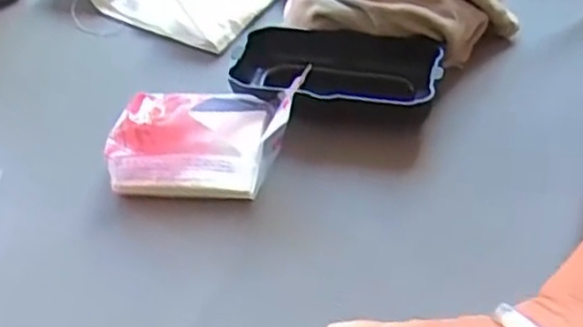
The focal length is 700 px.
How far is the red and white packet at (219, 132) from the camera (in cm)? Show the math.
Edge pixels: (112, 190), (309, 65)
Real span ≈ 12.0 cm
Apparent span = √((309 − 112)² + (190 − 65)²) = 233 px
Distance from the camera = focal length × real span / apparent span = 700 × 12.0 / 233 = 36.1 cm
